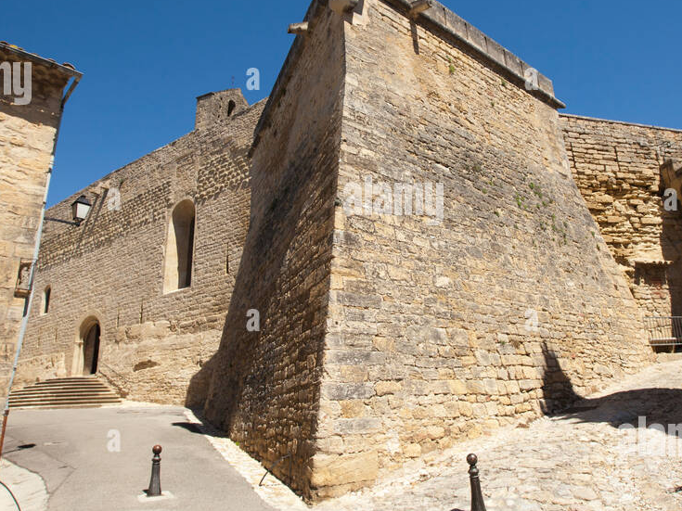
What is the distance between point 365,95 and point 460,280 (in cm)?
349

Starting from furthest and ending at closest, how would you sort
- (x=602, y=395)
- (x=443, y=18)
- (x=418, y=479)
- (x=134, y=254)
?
(x=134, y=254) > (x=443, y=18) > (x=602, y=395) > (x=418, y=479)

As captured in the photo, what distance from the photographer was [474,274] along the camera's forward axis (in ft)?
28.2

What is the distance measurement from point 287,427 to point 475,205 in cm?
509

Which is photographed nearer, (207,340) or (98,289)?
(207,340)

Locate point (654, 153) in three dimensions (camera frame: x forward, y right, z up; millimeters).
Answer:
(13750, 8706, 2834)

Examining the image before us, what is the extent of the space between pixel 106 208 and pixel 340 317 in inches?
747

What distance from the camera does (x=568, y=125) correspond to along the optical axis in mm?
13657

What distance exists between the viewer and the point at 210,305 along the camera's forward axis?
1649 centimetres

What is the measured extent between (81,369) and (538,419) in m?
17.9

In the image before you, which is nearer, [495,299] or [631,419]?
[631,419]

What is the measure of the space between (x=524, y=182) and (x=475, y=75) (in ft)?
8.76

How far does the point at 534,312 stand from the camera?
30.2 feet

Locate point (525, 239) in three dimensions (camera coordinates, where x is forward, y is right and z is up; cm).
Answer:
(1003, 365, 32)

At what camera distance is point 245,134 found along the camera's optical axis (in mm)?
18318

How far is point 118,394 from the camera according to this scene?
57.8 ft

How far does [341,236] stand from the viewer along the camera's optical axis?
7245mm

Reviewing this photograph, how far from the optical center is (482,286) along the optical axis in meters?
8.59

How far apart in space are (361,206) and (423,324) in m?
1.92

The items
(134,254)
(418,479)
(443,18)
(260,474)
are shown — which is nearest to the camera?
(418,479)

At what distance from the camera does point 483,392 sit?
777 cm

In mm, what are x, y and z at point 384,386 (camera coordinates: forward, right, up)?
(6707, 578, -1653)

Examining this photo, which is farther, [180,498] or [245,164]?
[245,164]
